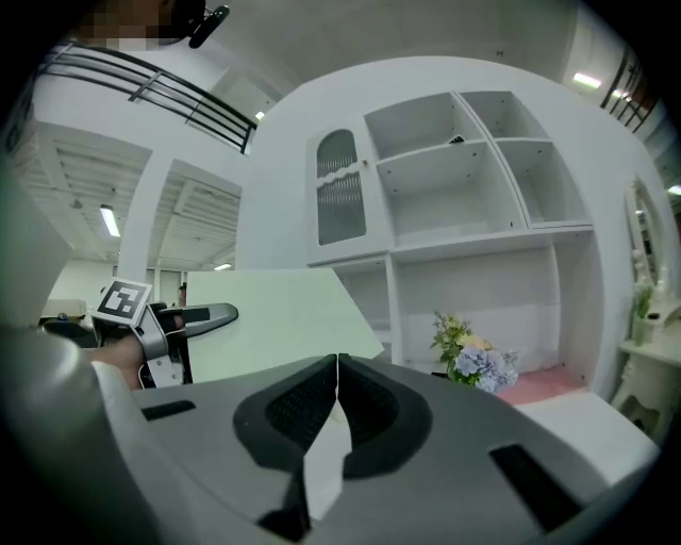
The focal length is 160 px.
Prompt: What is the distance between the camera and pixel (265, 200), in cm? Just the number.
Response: 115.3

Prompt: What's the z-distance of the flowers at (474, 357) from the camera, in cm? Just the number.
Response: 25.5

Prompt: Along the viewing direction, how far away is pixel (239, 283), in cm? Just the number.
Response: 24.3

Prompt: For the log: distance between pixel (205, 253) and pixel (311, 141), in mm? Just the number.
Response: 4133

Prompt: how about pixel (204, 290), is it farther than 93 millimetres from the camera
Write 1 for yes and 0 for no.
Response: 1

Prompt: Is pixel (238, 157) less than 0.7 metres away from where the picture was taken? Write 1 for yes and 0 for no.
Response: 0

